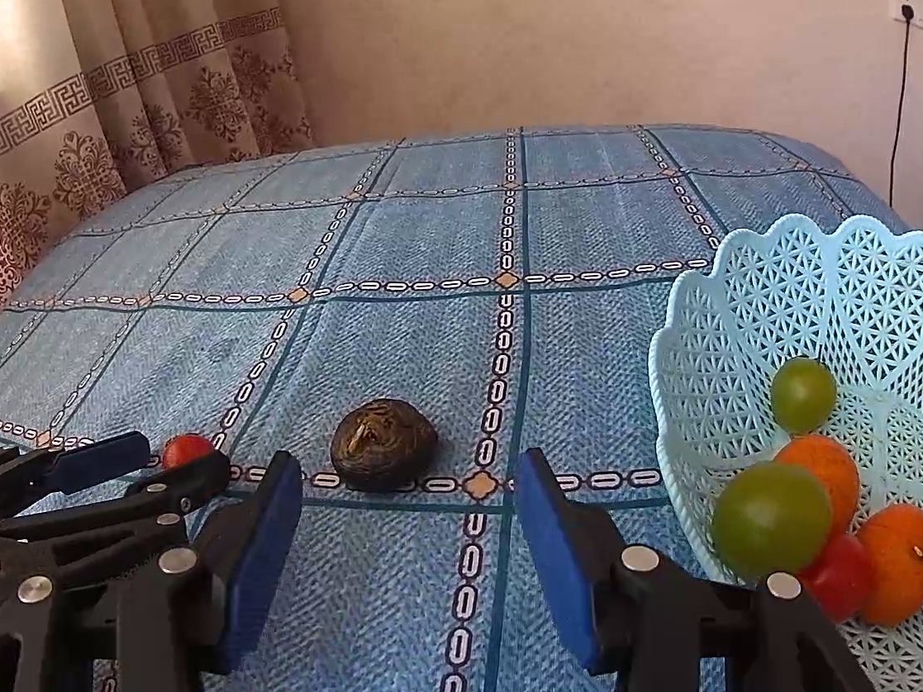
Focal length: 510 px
If my eyes are on the tomato seen at (184, 447) and I'm where the camera is, should I glance left or right to spot the dark brown wrinkled fruit seen at (381, 447)? Right
Going sideways from the left border of the picture to the tomato seen at (184, 447), would the path cross the dark brown wrinkled fruit seen at (381, 447)'s horizontal position? No
